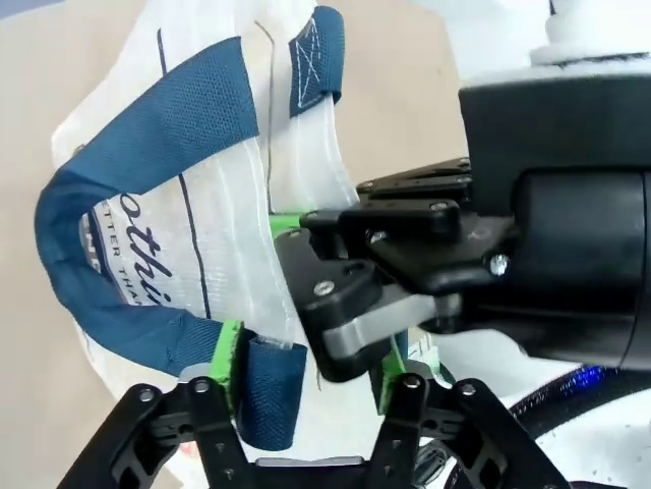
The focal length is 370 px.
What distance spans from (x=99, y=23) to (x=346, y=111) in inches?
13.63

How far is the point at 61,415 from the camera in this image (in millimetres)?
294

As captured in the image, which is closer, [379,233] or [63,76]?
[379,233]

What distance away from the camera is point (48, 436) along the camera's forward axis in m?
0.282

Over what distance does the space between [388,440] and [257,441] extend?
7.3 cm

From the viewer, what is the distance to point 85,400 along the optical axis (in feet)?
1.028

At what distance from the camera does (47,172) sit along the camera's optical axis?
283mm

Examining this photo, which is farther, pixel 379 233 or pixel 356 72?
pixel 356 72

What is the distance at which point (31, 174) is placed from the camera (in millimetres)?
273

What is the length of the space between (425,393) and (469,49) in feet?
2.587

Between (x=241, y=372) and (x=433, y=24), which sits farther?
(x=433, y=24)

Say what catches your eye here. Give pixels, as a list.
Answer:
- navy strap [153,132]

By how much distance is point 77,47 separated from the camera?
28.1 cm

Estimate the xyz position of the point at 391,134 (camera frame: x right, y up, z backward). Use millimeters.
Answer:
(102, 178, -549)

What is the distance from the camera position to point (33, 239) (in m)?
0.279

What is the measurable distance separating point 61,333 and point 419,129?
1.938 feet

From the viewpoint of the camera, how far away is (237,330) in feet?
0.457

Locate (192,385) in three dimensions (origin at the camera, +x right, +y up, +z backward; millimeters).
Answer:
(-41, -42, -104)
